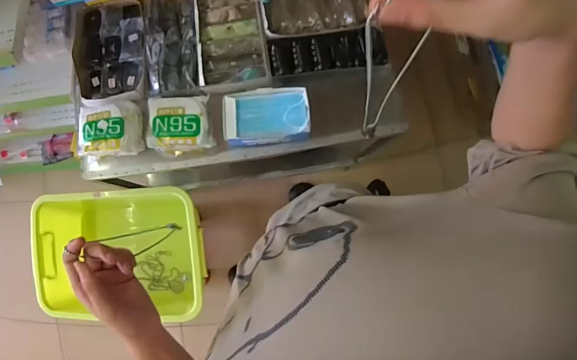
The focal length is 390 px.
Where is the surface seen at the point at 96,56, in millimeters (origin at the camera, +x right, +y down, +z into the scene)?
(-488, -307, 880)

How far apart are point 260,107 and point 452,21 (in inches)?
26.46

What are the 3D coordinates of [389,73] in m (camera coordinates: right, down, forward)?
(0.254, -0.252, 0.926)

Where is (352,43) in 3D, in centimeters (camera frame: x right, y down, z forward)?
(15.9, -31.5, 88.1)

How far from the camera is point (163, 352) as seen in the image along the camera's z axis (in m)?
0.441

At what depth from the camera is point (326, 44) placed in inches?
34.68

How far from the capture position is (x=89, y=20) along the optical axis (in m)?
0.859

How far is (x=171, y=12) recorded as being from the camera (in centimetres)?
90.3

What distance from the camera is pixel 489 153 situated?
37.0 centimetres

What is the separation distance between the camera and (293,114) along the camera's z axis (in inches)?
33.44

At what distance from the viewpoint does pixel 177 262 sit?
4.263ft

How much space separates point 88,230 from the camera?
1283mm

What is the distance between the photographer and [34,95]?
2.947 ft
